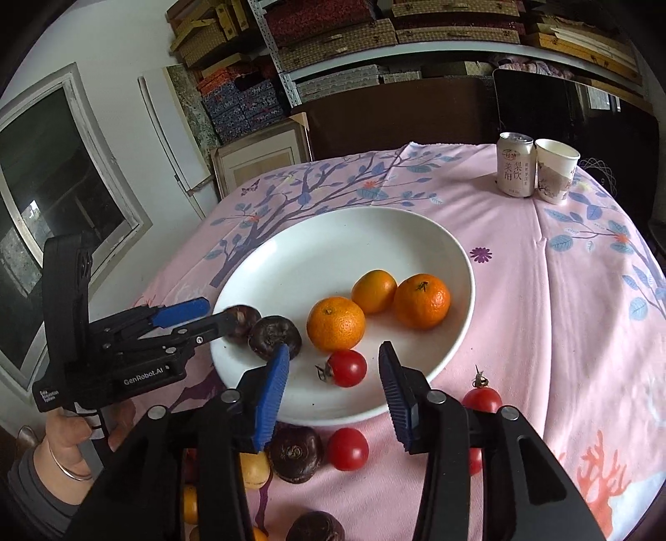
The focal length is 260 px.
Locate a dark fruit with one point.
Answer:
(295,453)

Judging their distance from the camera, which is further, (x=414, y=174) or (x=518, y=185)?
(x=414, y=174)

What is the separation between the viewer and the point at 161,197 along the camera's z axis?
3.637 feet

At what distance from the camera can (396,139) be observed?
3.215 ft

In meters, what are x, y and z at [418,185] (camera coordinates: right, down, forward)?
(0.136, -0.161, 0.385)

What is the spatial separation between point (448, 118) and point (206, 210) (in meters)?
1.41

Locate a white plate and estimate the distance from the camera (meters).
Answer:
(341, 250), 0.307 meters

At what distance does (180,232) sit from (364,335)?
1417 mm

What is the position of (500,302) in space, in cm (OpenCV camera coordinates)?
(15.3, 1.7, 20.1)

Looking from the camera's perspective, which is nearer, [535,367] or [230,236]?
[535,367]

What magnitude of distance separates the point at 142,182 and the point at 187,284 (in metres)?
1.11

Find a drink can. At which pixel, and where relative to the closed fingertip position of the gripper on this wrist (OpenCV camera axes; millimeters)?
(515, 165), offset (253, -204, 137)

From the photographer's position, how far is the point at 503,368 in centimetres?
16.1

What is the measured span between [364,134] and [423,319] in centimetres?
109.0

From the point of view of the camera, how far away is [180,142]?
1.11m

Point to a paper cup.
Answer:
(556,170)

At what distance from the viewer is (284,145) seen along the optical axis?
1.12 m

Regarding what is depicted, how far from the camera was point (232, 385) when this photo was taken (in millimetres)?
184

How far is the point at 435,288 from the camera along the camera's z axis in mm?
184

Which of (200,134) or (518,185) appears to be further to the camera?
(200,134)

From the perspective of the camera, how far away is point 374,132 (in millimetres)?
995
